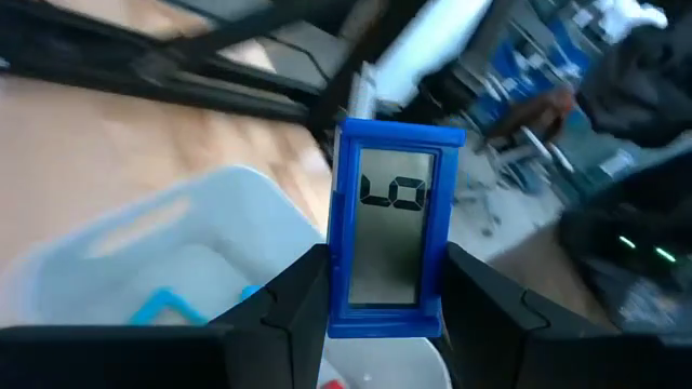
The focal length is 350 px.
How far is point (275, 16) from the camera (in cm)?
31.1
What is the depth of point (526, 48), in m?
3.320
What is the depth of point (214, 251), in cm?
25.7
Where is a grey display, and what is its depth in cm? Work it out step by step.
Location: (386, 229)
Endpoints: (384, 303), (397, 152)
Apparent span = √((397 - 384)² + (303 - 152)²) = 152 px
Physical span ≈ 4.3 cm
Depth = focal length · physical span / apparent span = 350 · 4.3 / 152 = 9.9 cm
